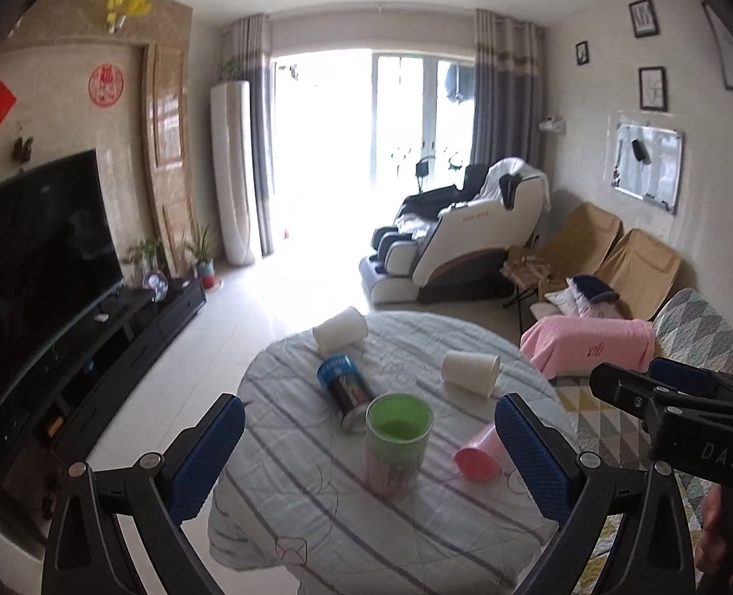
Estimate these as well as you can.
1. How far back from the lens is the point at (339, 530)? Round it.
around 0.3 m
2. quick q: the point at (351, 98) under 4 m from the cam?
yes
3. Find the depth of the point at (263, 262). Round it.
around 2.7 m
